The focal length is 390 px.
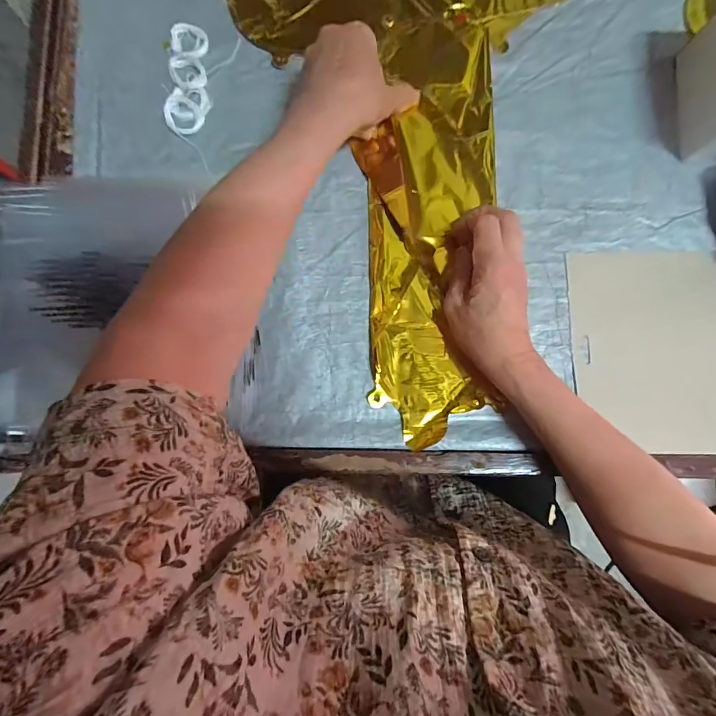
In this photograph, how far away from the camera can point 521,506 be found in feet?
1.704

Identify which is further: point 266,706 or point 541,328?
point 541,328

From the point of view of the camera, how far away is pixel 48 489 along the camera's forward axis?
0.151 m

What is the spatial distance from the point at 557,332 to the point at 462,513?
0.636ft

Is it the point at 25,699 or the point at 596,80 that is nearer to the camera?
the point at 25,699

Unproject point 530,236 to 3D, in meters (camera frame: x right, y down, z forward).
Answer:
(0.173, -0.122, 0.394)

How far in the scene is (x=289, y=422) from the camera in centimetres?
37.0

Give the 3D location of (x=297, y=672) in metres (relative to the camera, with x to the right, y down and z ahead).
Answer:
(-0.026, 0.136, 0.170)

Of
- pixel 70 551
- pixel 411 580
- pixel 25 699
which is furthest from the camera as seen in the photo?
pixel 411 580

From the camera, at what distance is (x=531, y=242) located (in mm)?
393

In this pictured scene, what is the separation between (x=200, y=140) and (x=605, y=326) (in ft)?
1.576

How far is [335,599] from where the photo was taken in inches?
8.10

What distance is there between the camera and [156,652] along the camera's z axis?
0.127 meters

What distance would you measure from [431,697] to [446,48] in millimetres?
533

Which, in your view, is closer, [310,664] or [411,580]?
[310,664]

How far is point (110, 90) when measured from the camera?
0.408 metres

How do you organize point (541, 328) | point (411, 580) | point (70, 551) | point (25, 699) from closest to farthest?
point (25, 699)
point (70, 551)
point (411, 580)
point (541, 328)

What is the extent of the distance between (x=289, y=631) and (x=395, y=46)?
0.509 metres

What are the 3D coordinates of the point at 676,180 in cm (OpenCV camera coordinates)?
(31.7, -17.7, 39.2)

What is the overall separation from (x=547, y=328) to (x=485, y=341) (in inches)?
3.63

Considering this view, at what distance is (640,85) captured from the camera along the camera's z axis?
407 millimetres

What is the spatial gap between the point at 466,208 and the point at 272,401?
27.0 centimetres

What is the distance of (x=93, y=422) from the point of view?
17.5 cm
